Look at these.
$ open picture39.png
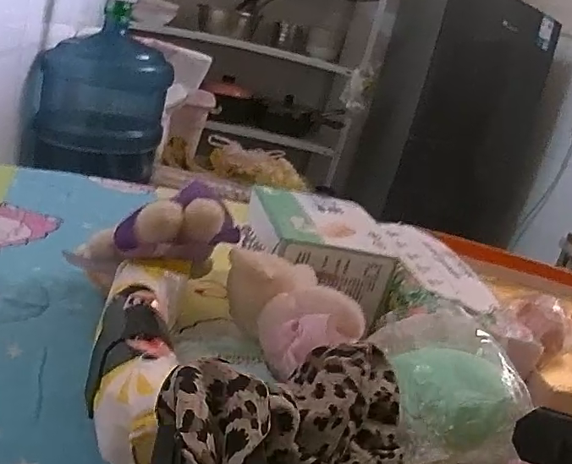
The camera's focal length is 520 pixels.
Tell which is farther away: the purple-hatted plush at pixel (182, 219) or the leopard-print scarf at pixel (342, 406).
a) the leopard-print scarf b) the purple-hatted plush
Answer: b
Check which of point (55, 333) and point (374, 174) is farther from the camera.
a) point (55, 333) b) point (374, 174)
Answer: b
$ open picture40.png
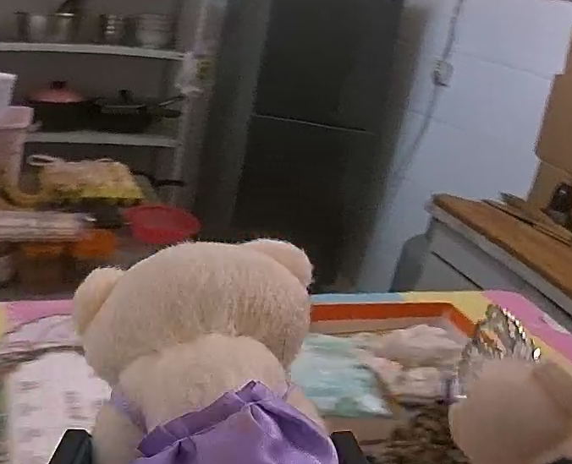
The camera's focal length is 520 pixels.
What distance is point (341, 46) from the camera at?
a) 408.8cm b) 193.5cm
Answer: b
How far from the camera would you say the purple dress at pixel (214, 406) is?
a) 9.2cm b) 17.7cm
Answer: a
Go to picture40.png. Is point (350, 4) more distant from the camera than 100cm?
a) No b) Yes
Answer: b
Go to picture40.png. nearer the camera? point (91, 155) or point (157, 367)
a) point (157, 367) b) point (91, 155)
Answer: a
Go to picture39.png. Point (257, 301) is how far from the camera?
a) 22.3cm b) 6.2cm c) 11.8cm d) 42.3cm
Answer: a
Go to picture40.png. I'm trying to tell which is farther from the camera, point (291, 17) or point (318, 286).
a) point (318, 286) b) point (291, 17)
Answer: a
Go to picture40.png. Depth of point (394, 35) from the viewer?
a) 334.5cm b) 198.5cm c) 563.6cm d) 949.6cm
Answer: b
